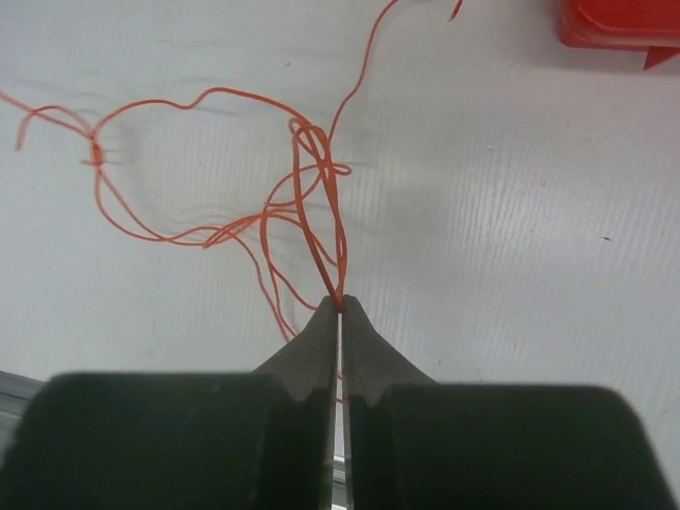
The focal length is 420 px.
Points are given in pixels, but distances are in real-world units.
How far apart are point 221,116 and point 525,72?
0.19m

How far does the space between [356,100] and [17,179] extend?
0.870 feet

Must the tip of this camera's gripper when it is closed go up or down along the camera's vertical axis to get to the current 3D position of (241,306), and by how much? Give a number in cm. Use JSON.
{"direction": "down", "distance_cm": 2.1}

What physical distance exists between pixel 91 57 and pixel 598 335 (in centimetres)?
38.1

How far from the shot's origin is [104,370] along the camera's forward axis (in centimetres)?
32.8

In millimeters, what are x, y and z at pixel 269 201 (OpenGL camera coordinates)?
(-49, 34, -278)

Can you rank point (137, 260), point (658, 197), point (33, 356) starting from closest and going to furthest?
point (658, 197)
point (137, 260)
point (33, 356)

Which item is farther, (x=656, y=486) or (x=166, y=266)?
(x=166, y=266)

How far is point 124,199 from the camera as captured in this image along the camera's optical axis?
298mm

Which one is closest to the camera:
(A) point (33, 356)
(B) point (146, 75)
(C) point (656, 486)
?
(C) point (656, 486)

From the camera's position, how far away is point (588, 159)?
237mm

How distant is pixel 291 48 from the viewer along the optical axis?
26.1cm

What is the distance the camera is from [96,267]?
312 mm

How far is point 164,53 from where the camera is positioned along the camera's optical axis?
10.88 inches

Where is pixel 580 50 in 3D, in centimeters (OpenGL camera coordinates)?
(13.2, 11.1, -23.0)

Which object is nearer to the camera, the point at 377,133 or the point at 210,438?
the point at 210,438

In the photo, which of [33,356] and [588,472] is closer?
[588,472]

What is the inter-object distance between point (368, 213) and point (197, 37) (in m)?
0.16

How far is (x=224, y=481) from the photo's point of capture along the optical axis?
29mm

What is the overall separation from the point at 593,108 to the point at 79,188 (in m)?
0.34

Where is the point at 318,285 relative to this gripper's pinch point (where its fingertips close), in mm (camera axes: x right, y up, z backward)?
(-15, -5, -132)

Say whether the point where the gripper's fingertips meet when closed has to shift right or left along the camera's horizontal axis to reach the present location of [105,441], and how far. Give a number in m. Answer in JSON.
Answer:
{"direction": "left", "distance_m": 0.016}

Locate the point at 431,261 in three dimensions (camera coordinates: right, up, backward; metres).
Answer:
(0.056, -0.006, -0.264)

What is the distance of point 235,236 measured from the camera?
287 mm

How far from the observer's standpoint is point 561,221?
0.805 feet

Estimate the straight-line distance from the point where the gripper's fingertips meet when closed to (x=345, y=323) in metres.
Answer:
0.04

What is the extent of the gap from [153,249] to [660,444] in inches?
14.18
